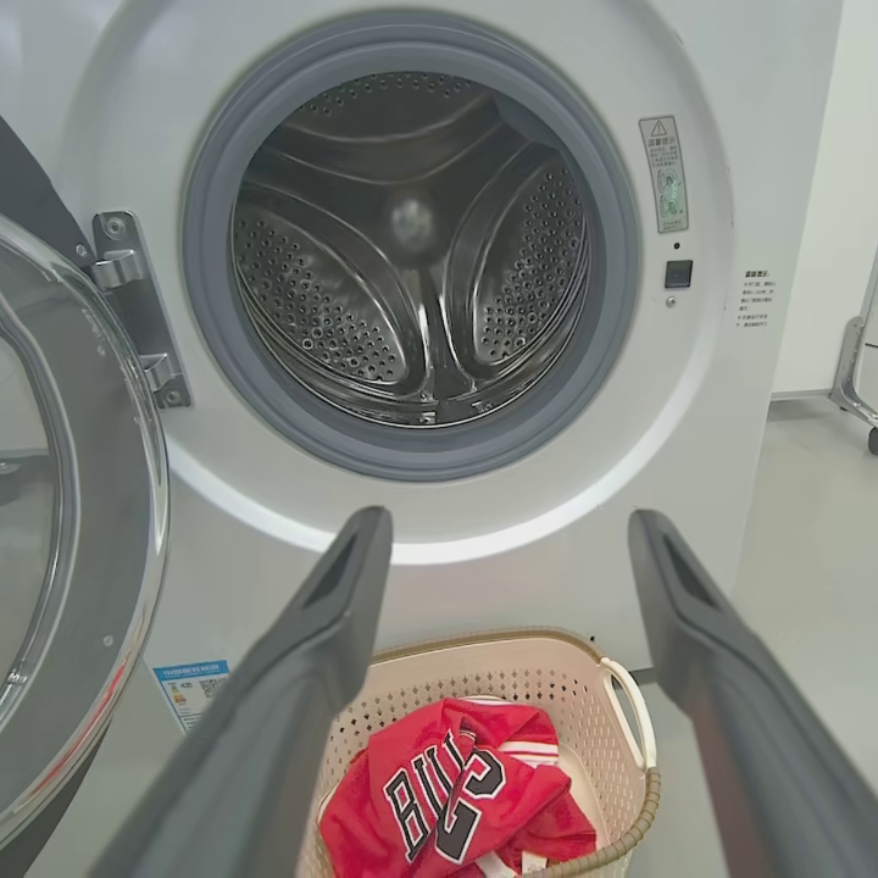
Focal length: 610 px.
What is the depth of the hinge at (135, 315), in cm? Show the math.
True span ≈ 12.8 cm
Endpoints: (104, 214), (165, 408)
Apparent span = √((165 − 104)² + (408 − 214)²) = 203 px
Depth = focal length × true span ÷ apparent span = 610 × 12.8 ÷ 203 = 38.5 cm
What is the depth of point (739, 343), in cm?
46.1
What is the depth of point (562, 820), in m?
0.47
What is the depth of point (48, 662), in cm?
25.3
